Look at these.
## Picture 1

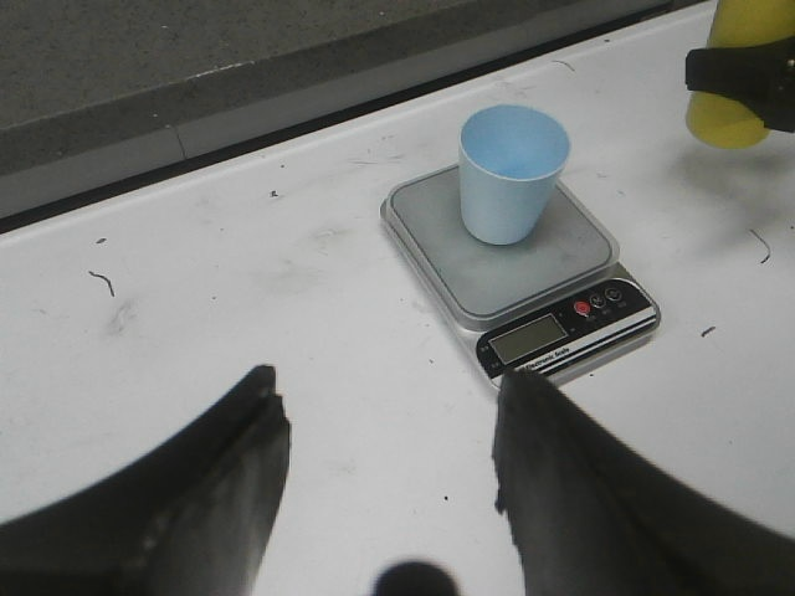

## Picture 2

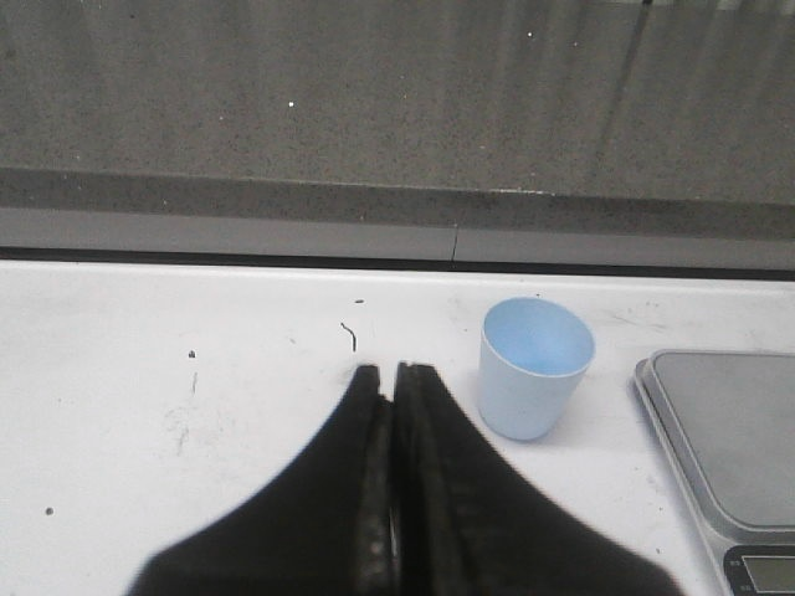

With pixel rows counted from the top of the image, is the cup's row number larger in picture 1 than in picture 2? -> no
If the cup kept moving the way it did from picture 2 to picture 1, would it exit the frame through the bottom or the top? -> the top
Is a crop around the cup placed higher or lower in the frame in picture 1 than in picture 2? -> higher
